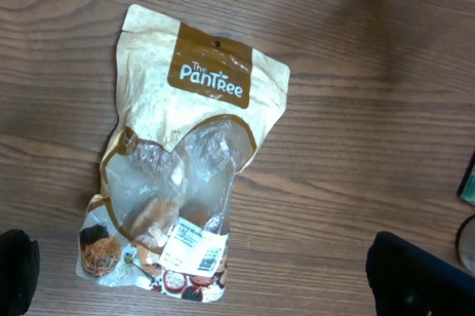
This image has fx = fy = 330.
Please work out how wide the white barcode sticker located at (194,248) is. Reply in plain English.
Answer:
Side to side, the width of the white barcode sticker located at (194,248) is about 4.4 cm.
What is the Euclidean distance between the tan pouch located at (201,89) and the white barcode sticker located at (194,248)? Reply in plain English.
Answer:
In the real scene, the tan pouch located at (201,89) and the white barcode sticker located at (194,248) are separated by 12.6 cm, point to point.
